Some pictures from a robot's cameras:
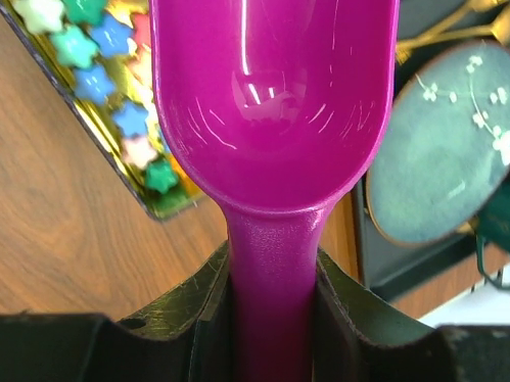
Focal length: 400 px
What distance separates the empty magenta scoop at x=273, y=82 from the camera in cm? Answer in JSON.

{"estimate_cm": 11.2}

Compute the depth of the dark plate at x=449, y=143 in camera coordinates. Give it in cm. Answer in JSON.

{"estimate_cm": 40.6}

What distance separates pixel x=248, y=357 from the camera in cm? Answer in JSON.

{"estimate_cm": 10.6}

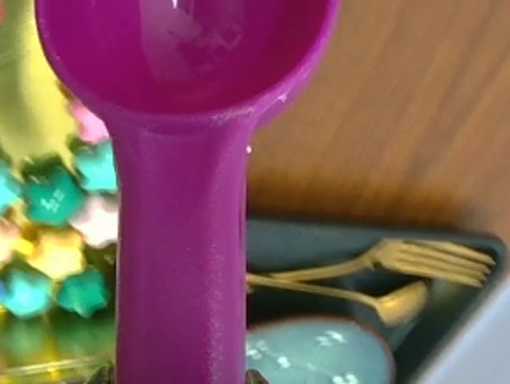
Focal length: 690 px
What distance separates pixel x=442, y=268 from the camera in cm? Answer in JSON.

{"estimate_cm": 41.1}

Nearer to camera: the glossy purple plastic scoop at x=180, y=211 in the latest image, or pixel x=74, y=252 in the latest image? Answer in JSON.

{"estimate": "glossy purple plastic scoop at x=180, y=211 in the latest image"}

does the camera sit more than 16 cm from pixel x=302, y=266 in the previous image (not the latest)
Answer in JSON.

{"estimate": false}

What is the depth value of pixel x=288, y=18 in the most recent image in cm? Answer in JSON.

{"estimate_cm": 12.4}

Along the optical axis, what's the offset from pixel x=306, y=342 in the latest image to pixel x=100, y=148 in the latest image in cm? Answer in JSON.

{"estimate_cm": -13.9}

